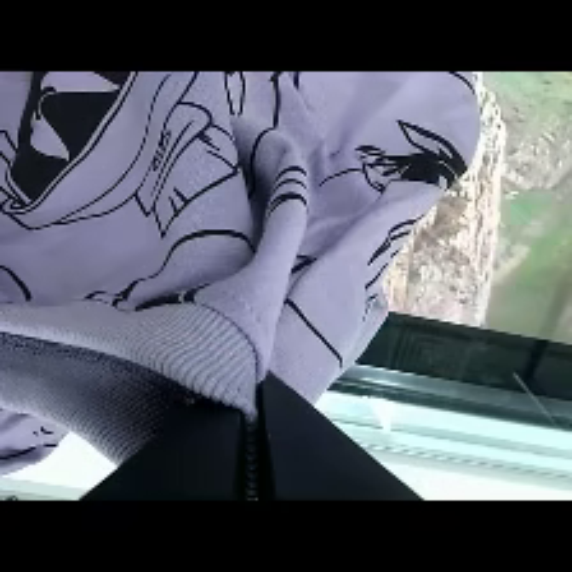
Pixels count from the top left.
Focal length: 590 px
Query: How far off is point (524, 476) from whoever took this picture? Answer in meters. No need to be exact.
Result: 0.41 m.
Query: How far does point (524, 476) sit from point (386, 348)? Answer in meters. No need to be exact.
Result: 0.14 m.
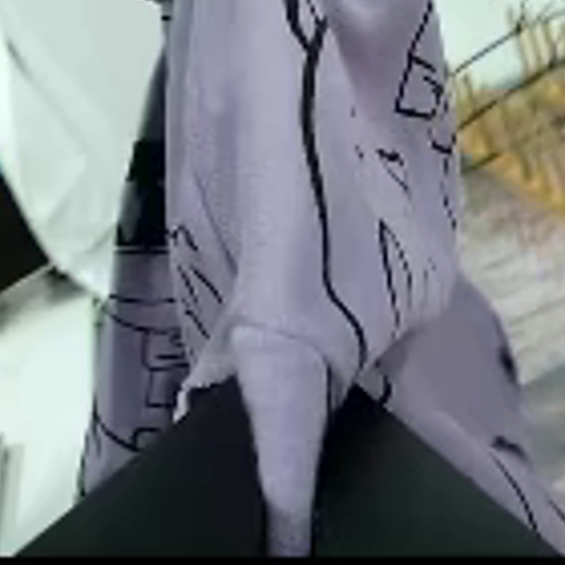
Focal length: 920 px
Query: How far off is point (498, 171) from whoever took this picture? Answer in meters. No need to be exact.
Result: 0.94 m.
Query: How far does point (34, 66) sit from point (554, 78)? Answer in meters. No need to be exact.
Result: 0.64 m.
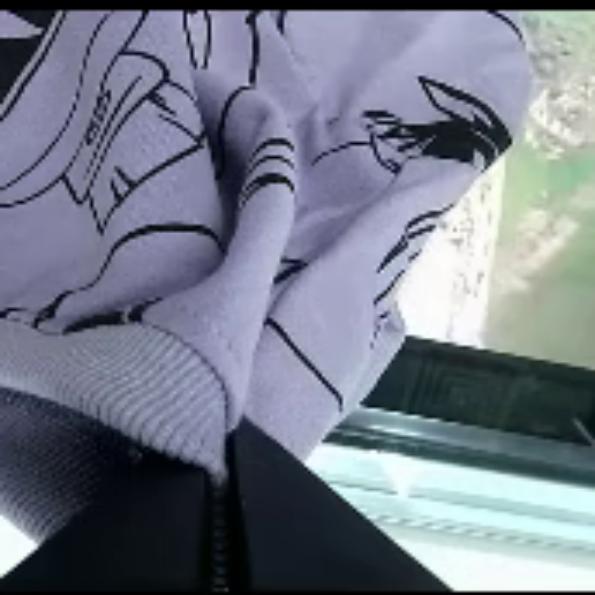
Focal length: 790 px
Query: How far off is point (524, 513) from whoever took this picture? Answer in meters. No need to be exact.
Result: 0.41 m.
Query: How far does point (565, 371) sit from point (544, 437)? Answer in meters. No need to be exact.
Result: 0.03 m.
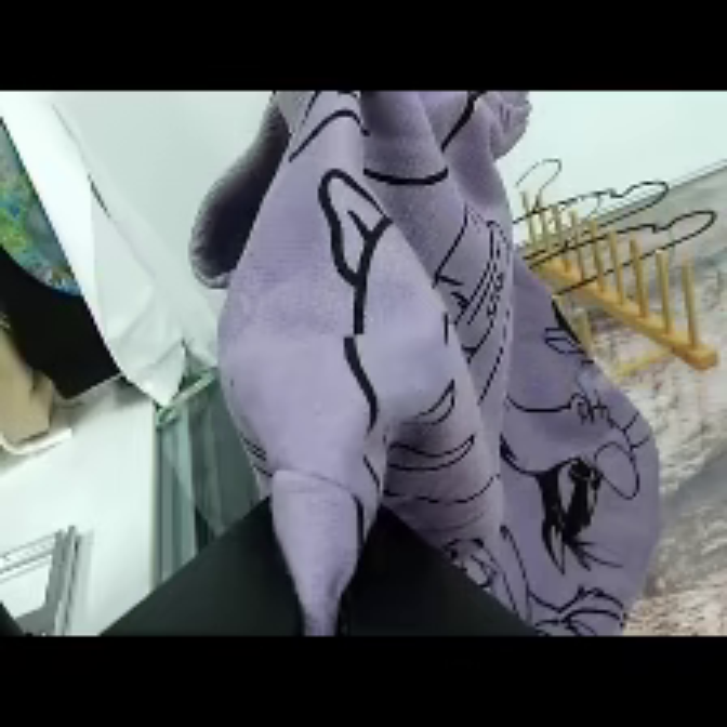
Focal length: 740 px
Query: How far off is point (566, 287) from whoever took this picture? Answer in meters. No need to be exact.
Result: 0.95 m.
Query: How far does point (157, 209) sit from point (34, 504)? Answer in meters. No need to be exact.
Result: 0.45 m.
